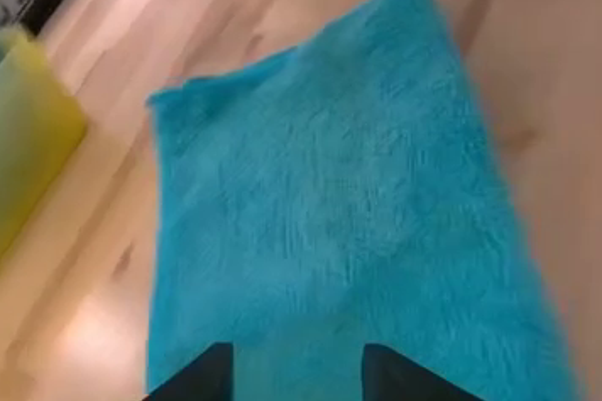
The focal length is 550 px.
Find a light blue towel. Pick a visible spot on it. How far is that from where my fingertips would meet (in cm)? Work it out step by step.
Where the fingertips would meet: pixel (299, 366), depth ≈ 11.0 cm
Light blue towel: pixel (342, 242), depth ≈ 20.7 cm
Forward = object depth − fingertip depth = 20.7 − 11.0 = 9.7 cm
Right of the fingertips ≈ 2.5 cm
Down from the fingertips ≈ -3.0 cm
Straight-line distance = √(forward² + right² + down²) = √(9.7² + 2.5² + (-3.0)²) = 10.5 cm
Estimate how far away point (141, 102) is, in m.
0.342
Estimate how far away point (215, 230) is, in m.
0.243
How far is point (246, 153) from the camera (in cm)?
25.9
